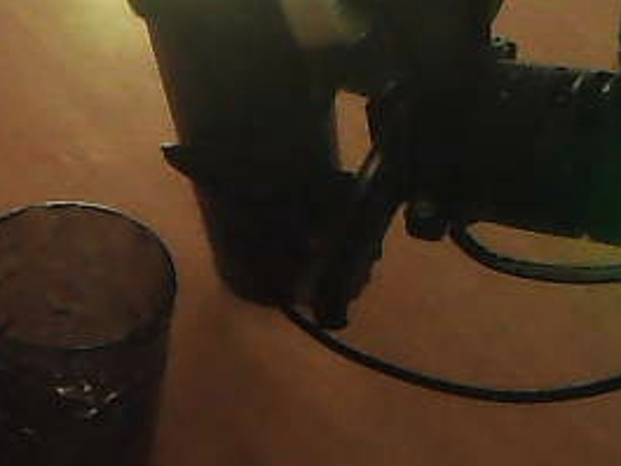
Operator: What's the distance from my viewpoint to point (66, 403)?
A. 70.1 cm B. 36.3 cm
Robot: B.
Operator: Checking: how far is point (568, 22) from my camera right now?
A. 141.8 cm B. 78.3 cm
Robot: B.
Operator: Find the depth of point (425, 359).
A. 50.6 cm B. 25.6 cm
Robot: A.
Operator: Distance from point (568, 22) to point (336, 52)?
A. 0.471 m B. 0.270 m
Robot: A.
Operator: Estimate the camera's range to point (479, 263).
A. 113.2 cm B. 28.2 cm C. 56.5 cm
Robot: C.
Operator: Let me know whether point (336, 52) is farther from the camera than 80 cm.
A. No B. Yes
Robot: A.
